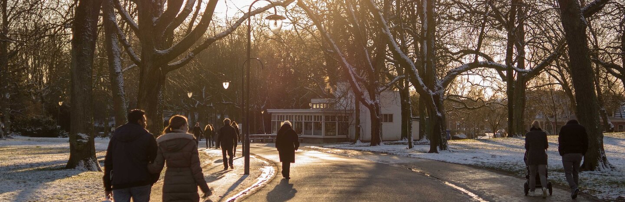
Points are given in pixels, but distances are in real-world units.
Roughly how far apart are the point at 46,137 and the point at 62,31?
4095 cm

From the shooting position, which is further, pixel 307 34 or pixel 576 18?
pixel 307 34

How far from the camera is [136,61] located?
59.0ft

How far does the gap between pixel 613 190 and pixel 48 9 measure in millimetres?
15039

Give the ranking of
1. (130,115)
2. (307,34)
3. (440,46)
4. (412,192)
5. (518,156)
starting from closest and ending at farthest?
(130,115)
(412,192)
(518,156)
(440,46)
(307,34)

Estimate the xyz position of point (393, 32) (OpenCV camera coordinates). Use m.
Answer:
(4.81, -4.03, 34.56)

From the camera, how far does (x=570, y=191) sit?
1205cm

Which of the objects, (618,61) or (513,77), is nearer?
(618,61)

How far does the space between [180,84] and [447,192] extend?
33.0 meters

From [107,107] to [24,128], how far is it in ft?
25.1

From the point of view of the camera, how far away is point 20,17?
15.8 m

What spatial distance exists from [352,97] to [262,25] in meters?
26.9

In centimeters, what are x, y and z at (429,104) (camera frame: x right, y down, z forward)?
(527, 16, 2644)

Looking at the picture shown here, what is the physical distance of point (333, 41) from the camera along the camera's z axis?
112 ft

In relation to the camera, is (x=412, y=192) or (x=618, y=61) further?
(x=618, y=61)

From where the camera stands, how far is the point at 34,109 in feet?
169

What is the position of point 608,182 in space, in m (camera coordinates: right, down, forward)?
(6.77, 1.86, 13.38)

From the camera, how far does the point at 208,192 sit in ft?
21.8

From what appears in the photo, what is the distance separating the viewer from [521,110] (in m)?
44.4

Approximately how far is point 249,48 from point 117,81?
466cm

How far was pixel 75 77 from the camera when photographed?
15438mm

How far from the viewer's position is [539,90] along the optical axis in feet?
184

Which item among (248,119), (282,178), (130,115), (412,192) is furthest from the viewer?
(248,119)
